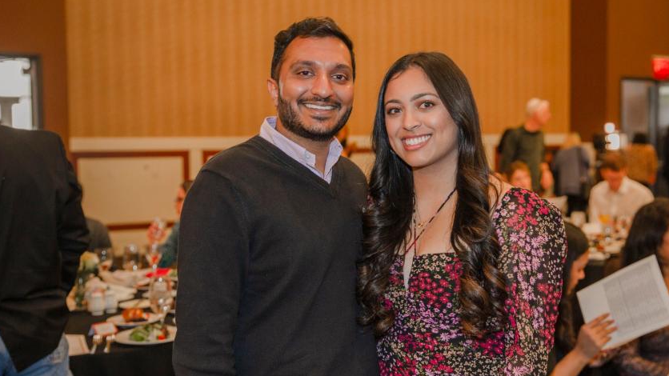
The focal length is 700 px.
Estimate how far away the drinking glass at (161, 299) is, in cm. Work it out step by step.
Edges: (162, 276), (162, 316)
Physical size: about 19.6 cm
Apparent size = 316 - 276 = 40 px
Depth = focal length * physical size / apparent size = 700 * 19.6 / 40 = 343.0 cm
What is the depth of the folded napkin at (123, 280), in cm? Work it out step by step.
Edges: (100, 277), (146, 280)
Physical size: about 27.2 cm
Apparent size = sqrt((146 - 100)^2 + (280 - 277)^2) = 46 px
Depth = focal length * physical size / apparent size = 700 * 27.2 / 46 = 413.9 cm
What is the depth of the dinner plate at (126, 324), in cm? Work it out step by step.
Edges: (107, 321), (159, 318)
Physical size: about 24.1 cm
Apparent size = sqrt((159 - 107)^2 + (321 - 318)^2) = 52 px
Depth = focal length * physical size / apparent size = 700 * 24.1 / 52 = 324.4 cm
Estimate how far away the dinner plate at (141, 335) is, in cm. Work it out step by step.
Edges: (113, 340), (176, 329)
Physical size: about 25.9 cm
Apparent size = sqrt((176 - 113)^2 + (340 - 329)^2) = 64 px
Depth = focal length * physical size / apparent size = 700 * 25.9 / 64 = 283.3 cm
